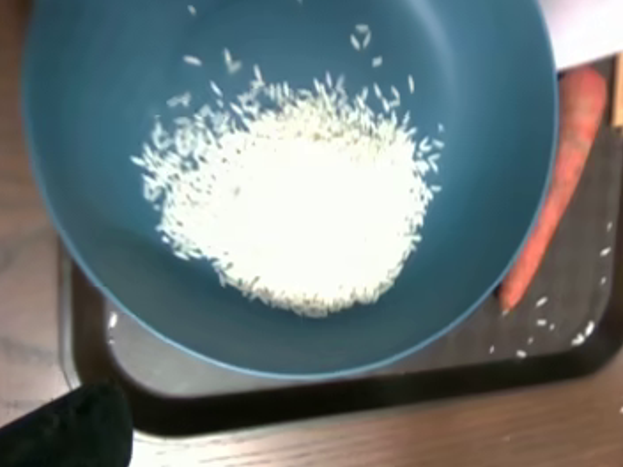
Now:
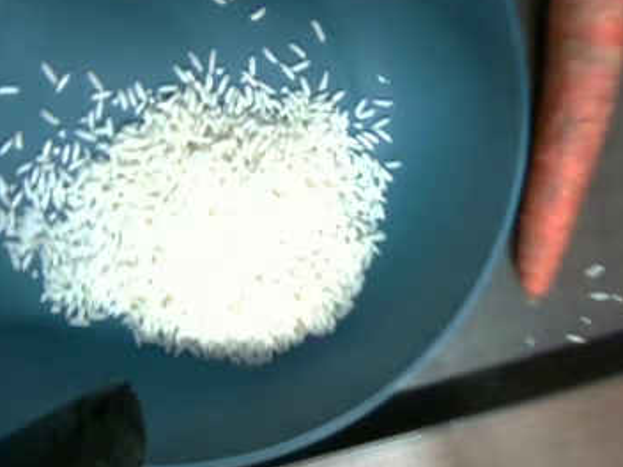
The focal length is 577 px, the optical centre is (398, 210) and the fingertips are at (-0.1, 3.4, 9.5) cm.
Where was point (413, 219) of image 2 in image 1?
[446, 230]
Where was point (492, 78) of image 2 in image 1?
[531, 137]
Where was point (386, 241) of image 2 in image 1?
[421, 242]
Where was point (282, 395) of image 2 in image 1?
[322, 342]
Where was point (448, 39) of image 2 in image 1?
[503, 108]
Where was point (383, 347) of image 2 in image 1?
[410, 321]
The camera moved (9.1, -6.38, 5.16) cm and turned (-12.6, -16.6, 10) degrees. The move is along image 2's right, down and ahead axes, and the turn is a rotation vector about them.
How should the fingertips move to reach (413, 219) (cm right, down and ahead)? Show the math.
Same point in image 1: (446, 230)
Lens distortion: small
Without the rotation = (446, 230) rotated by (12.6, 16.6, -10) degrees = (617, 73)
Disparity in x = 617 - 413 = 204 px
Pixels from centre = 617 - 398 = 219 px
Depth = (focal length · move right - pixels from centre · move ahead) / disparity = (577 · 9.1 - 219 · 5.16) / 204 = (5250.7 - 1130.04) / 204 = 4120.66 / 204 = 20.2 cm
Right of the camera = (x - centre x) · depth / focal length = (413 - 398) · 20.2 / 577 = 0.5 cm
Down from the camera = (y - centre y) · depth / focal length = (219 - 210) · 20.2 / 577 = 0.3 cm
From the fingertips = (right, down, depth) - fingertips = (0.5, 0.3, 20.2) - (-0.1, 3.4, 9.5) = (0.6, -3.1, 10.7) cm
Would closing now pinch that exact spot? no
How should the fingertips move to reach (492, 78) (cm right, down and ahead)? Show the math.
Same point in image 1: (531, 137)
Lens distortion: small
Without the rotation = (531, 137) rotated by (12.6, 16.6, -10) degrees = (710, -59)
Disparity in x = 710 - 492 = 218 px
Pixels from centre = 710 - 398 = 312 px
Depth = (focal length · move right - pixels from centre · move ahead) / disparity = (577 · 9.1 - 312 · 5.16) / 218 = (5250.7 - 1609.92) / 218 = 3640.78 / 218 = 16.7 cm
Right of the camera = (x - centre x) · depth / focal length = (492 - 398) · 16.7 / 577 = 2.7 cm
Down from the camera = (y - centre y) · depth / focal length = (78 - 210) · 16.7 / 577 = -3.8 cm
From the fingertips = (right, down, depth) - fingertips = (2.7, -3.8, 16.7) - (-0.1, 3.4, 9.5) = (2.8, -7.2, 7.2) cm
Would closing now pinch that exact spot? no
